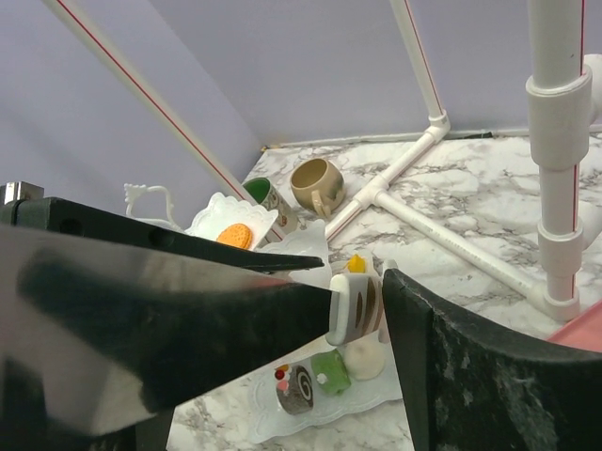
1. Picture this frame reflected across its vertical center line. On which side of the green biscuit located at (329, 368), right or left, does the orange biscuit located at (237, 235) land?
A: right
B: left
A
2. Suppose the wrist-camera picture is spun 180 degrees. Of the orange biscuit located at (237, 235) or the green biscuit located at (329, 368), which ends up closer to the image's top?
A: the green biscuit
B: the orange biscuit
A
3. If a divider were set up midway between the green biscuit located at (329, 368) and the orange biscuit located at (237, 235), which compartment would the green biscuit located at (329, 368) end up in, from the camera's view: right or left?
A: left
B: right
B
